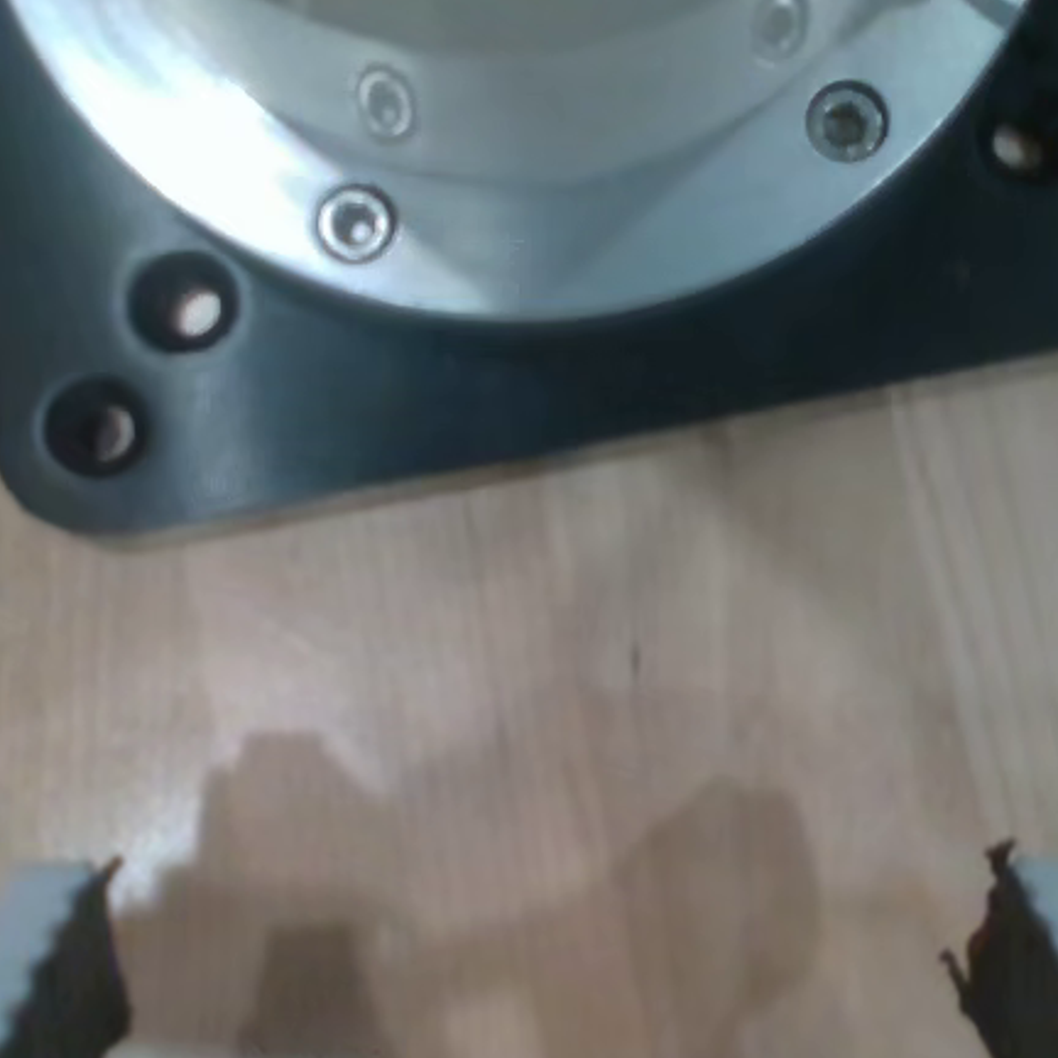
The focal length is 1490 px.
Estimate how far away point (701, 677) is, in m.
0.171
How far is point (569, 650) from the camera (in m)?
0.172
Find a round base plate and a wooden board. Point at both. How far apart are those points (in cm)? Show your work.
Round base plate: pixel (532, 197), depth: about 15.9 cm
Wooden board: pixel (579, 640), depth: about 17.2 cm
Gap in the image plane: about 4.9 cm
Depth gap = 17.2 - 15.9 = 1.3 cm
Straight-line distance = sqrt(gap in the image plane^2 + depth gap^2) = sqrt(4.9^2 + 1.3^2) = 5.1 cm
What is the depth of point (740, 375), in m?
0.169
